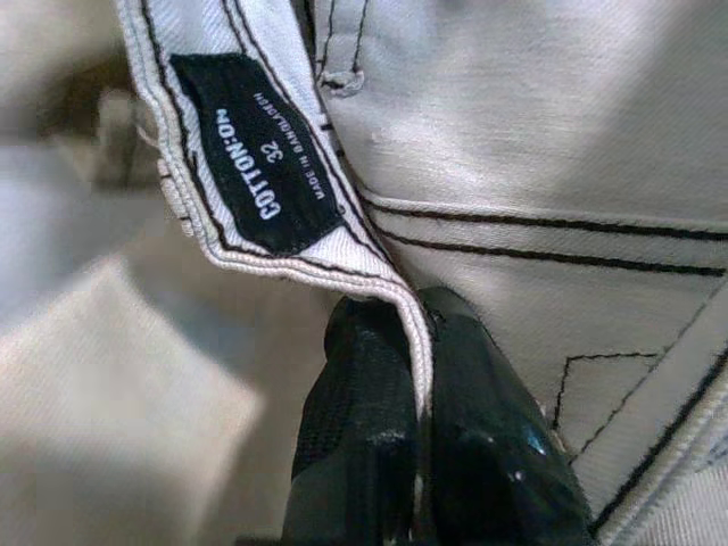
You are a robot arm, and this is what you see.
distance camera to the black sewn-in label seen at (256, 158): 7.4 centimetres
sensor-to-surface at (629, 151) distance: 7.3 centimetres
depth at the surface at (490, 283): 8.5 centimetres
camera range to the surface at (671, 188): 7.2 centimetres
the surface at (399, 314) or the surface at (333, 84) in front: the surface at (399, 314)
